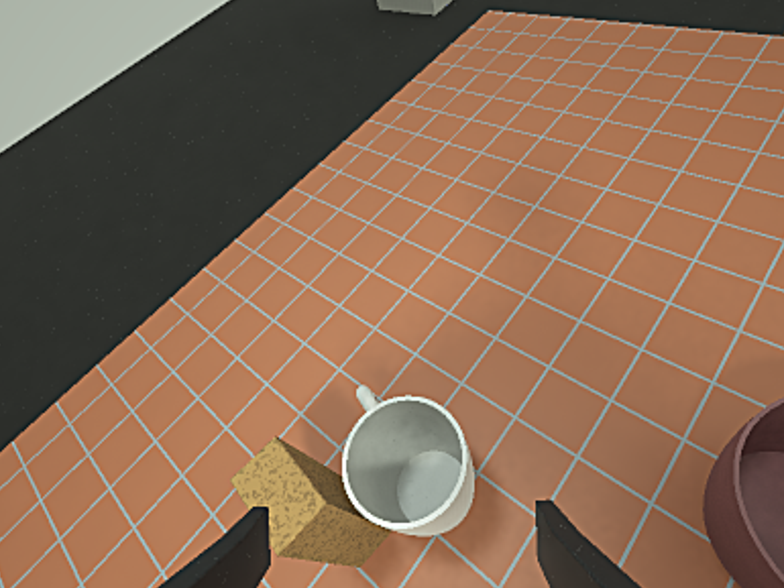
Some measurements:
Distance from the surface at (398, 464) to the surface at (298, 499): 122mm
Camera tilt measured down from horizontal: 51 deg
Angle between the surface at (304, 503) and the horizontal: 0 deg
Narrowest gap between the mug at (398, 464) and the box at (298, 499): 5mm
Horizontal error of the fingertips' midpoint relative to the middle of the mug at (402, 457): 57mm
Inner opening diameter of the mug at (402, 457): 70mm
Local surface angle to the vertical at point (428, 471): 90 deg
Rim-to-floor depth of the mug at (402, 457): 93mm
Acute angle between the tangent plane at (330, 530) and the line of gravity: 0 deg
